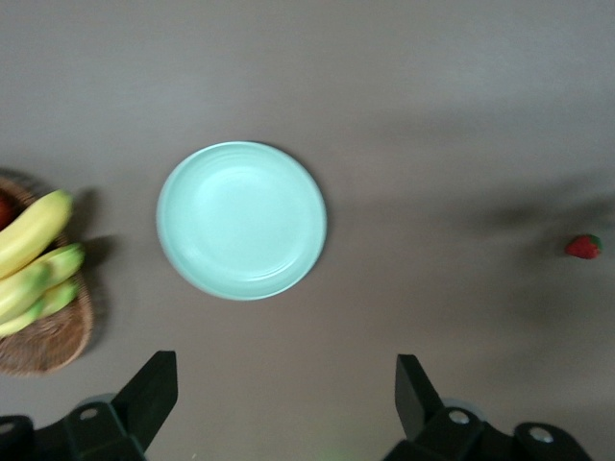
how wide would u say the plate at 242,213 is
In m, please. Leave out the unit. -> 0.205
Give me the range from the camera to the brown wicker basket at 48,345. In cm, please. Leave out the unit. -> 51.1
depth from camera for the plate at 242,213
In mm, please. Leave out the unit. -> 468
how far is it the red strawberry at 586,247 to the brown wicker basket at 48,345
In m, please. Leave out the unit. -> 0.724
